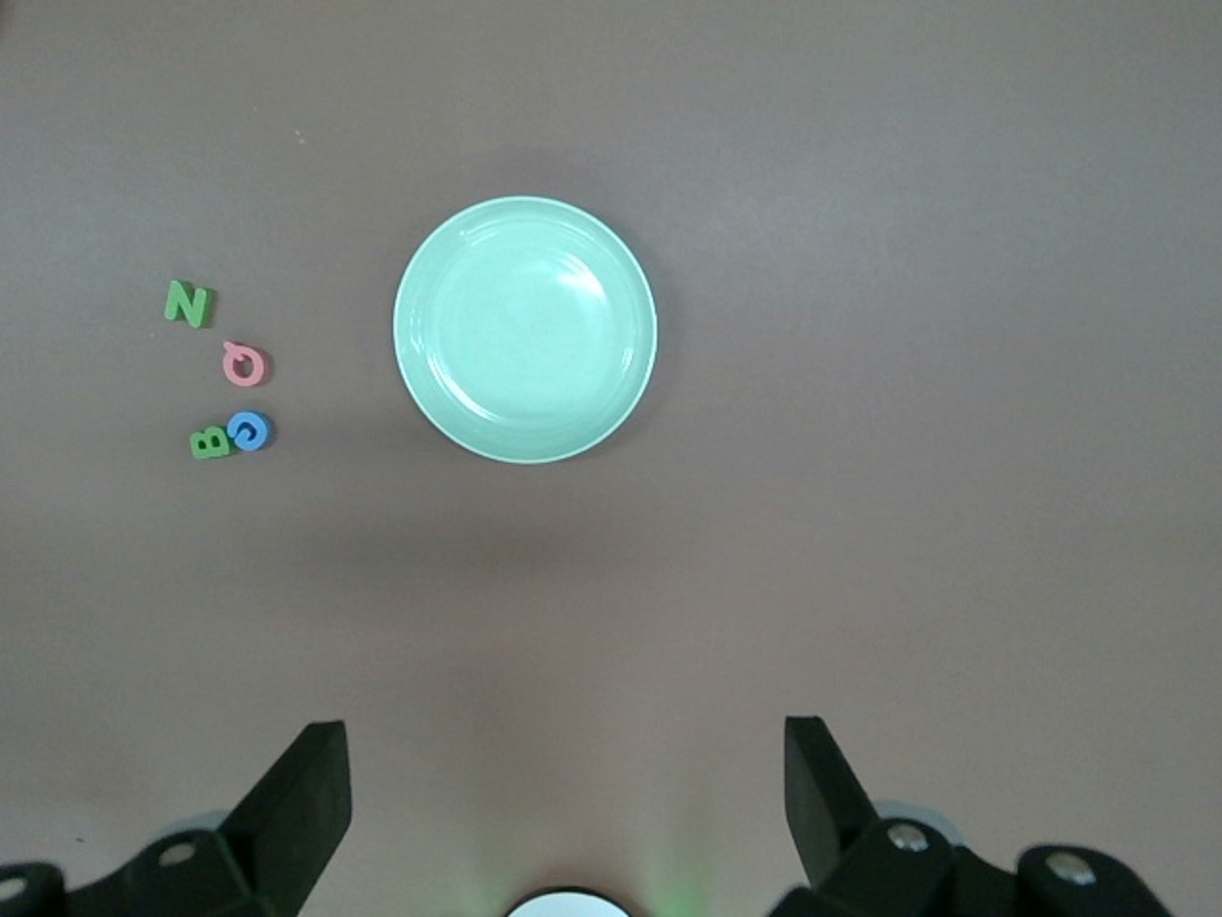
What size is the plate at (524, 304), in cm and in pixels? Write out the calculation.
Real size ≈ 19.8 cm
Opposite edges: (525, 197), (525, 463)
Apparent size = 463 - 197 = 266 px
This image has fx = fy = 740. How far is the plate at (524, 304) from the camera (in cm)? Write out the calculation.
Distance = focal length · real size / apparent size = 740 · 19.8 / 266 = 55.1 cm
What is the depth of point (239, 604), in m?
0.63
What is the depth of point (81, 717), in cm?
65.8
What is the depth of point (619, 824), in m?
0.67
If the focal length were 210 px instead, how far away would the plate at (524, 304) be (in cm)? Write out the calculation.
Distance = focal length · real size / apparent size = 210 · 19.8 / 266 = 15.6 cm
